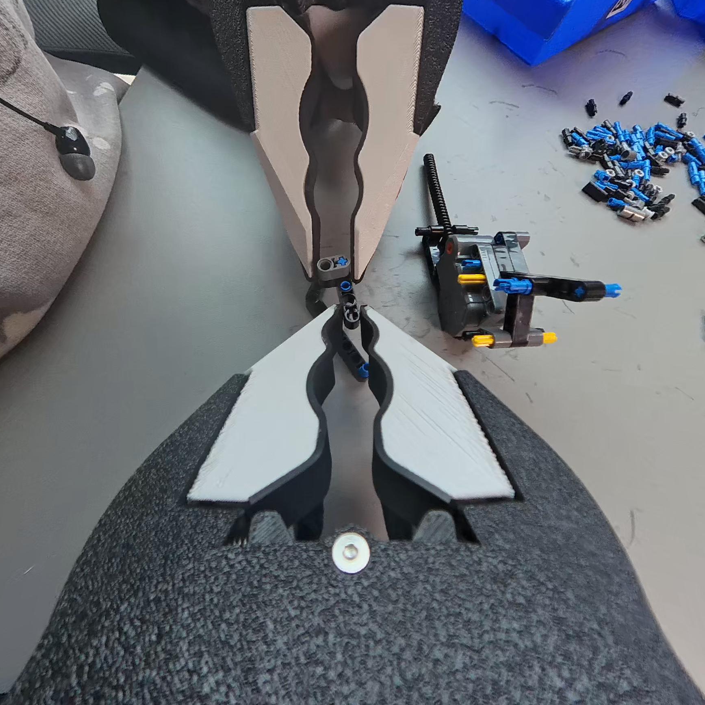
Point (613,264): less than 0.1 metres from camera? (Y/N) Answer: N
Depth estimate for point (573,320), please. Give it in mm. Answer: 203 millimetres from the camera.
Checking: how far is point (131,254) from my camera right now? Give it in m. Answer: It's about 0.175 metres away.
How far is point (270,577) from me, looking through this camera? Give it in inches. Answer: Close to 2.0 inches.
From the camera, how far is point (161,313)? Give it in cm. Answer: Roughly 16.7 centimetres.
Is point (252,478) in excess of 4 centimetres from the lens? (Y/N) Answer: Y
